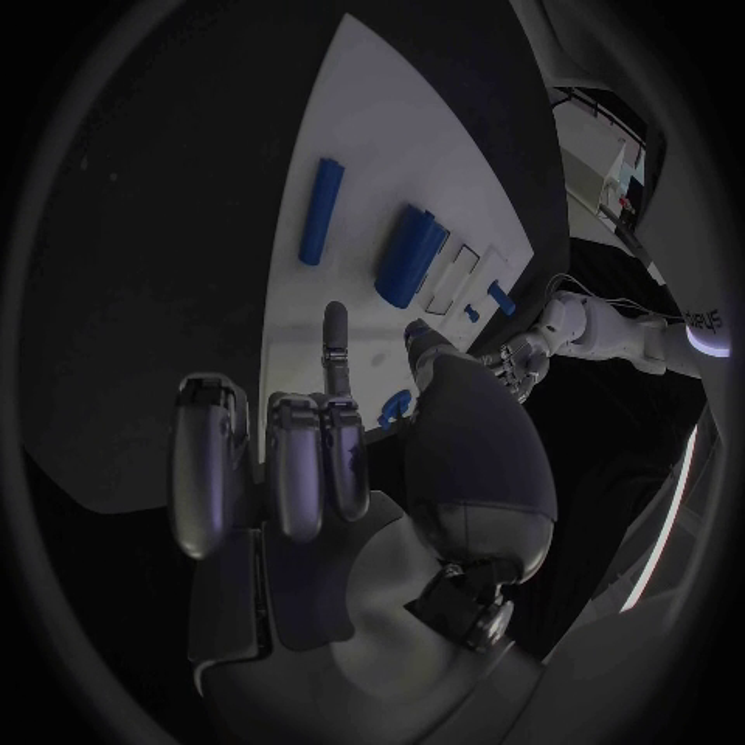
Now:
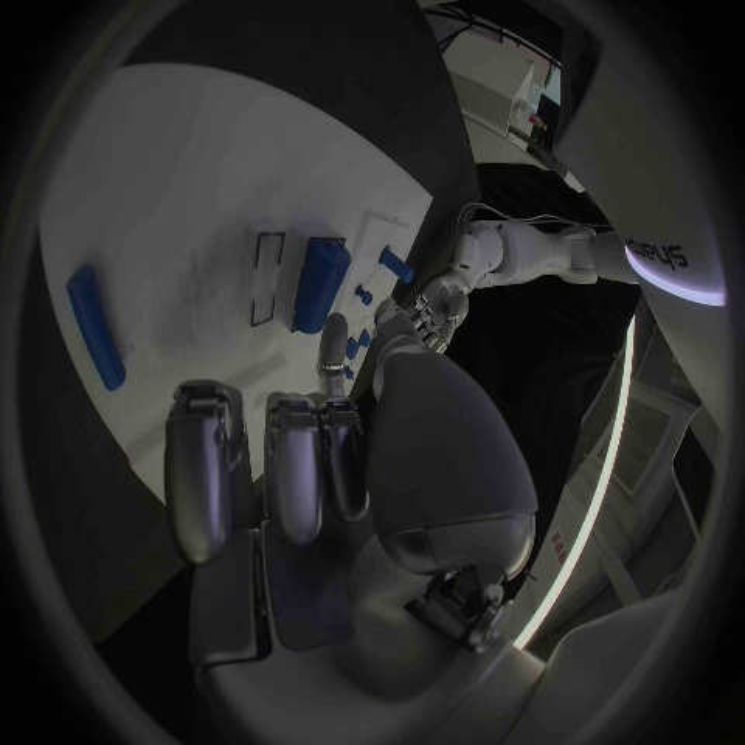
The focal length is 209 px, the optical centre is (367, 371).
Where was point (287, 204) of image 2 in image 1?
[450, 210]
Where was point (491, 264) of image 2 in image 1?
[574, 333]
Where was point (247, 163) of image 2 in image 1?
[439, 167]
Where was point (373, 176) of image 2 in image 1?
[500, 217]
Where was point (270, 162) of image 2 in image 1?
[451, 174]
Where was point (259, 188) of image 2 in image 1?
[440, 188]
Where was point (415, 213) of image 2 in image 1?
[519, 261]
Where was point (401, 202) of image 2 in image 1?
[512, 248]
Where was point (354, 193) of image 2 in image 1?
[487, 225]
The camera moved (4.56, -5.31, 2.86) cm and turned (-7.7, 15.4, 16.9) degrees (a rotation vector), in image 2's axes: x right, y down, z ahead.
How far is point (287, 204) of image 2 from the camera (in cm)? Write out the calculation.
In image 1: (450, 210)
Lens distortion: too large to triangulate
Estimated depth ≈ 11.4 cm
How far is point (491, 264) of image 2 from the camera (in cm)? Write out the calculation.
In image 1: (574, 333)
Lens distortion: too large to triangulate
Estimated depth ≈ 35.4 cm
